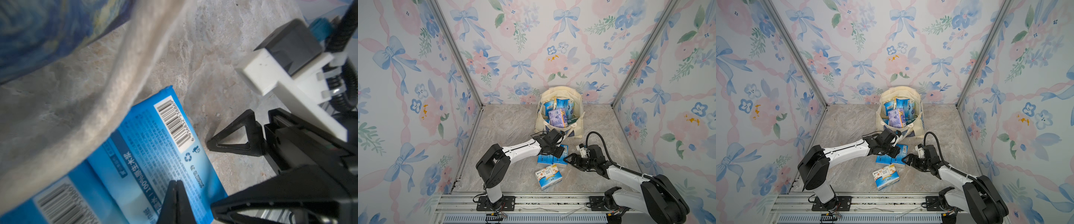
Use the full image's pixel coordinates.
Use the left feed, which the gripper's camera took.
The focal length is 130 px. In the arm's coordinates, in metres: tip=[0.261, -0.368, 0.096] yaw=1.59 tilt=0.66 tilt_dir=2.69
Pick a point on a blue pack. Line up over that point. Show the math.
Blue pack: pixel (154, 145)
Where the gripper would land: (172, 179)
Offset right in the picture ~ -0.014 m
Offset up in the picture ~ 0.027 m
Picture right, in the arm's axes = (cos(yaw), sin(yaw)) = (cos(1.59), sin(1.59)) = (-0.019, 1.000)
Picture up, in the arm's axes = (-sin(yaw), cos(yaw)) = (-1.000, -0.019)
Move = offset right * picture right + offset up * picture up = -0.014 * (-0.019, 1.000) + 0.027 * (-1.000, -0.019) = (-0.027, -0.015) m
Target = tip + move = (0.261, -0.368) + (-0.027, -0.015) = (0.234, -0.383) m
Length of the move = sqrt((-0.027)**2 + (-0.015)**2) = 0.031 m
Already lined up (within 0.02 m)? 0.031 >= 0.02, so no
